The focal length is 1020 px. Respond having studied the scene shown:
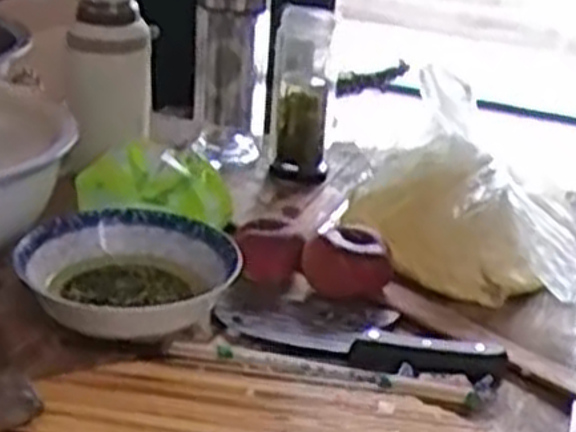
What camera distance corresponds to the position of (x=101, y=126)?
1.11 metres

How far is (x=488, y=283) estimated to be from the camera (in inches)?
36.17

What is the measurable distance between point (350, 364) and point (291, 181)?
441 mm

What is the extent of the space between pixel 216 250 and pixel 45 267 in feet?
0.49

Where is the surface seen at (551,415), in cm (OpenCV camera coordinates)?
(19.3, 14.6, 74.9)

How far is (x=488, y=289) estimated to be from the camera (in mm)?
917

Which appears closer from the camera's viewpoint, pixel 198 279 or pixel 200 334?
pixel 200 334

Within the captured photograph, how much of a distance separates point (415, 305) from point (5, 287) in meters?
0.36

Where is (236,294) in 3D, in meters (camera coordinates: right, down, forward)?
(-0.046, 0.070, 0.906)

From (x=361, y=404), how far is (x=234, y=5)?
1.931ft

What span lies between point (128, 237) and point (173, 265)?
51 mm

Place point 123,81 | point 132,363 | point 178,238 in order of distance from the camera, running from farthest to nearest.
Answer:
point 123,81, point 178,238, point 132,363

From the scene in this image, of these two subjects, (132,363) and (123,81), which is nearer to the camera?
(132,363)

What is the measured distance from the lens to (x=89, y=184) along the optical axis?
0.99 m

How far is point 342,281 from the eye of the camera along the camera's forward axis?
0.90 meters

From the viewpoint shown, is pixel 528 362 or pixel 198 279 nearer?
pixel 528 362

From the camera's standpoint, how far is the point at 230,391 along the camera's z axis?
73.6 cm

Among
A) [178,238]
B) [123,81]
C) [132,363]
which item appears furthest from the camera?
[123,81]

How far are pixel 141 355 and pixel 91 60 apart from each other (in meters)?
0.42

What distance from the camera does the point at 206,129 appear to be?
4.109 ft

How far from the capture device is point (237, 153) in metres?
1.24

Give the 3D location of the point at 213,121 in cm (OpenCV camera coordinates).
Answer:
(-9.1, -11.5, 124.6)

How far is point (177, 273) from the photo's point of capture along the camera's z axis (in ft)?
2.99
